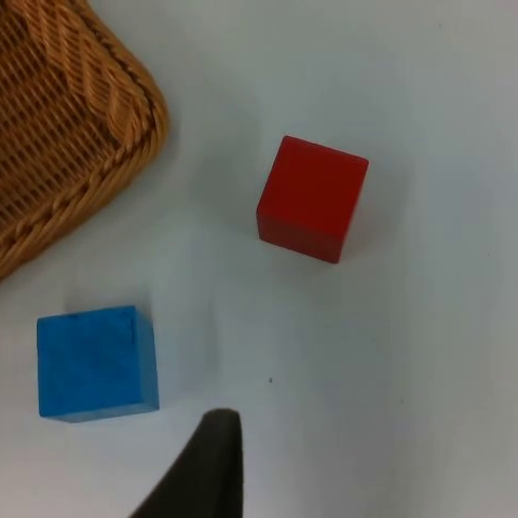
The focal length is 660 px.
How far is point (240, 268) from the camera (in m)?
0.39
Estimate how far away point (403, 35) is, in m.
0.44
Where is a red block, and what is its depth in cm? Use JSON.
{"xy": [312, 198], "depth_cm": 35.2}
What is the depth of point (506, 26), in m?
0.44
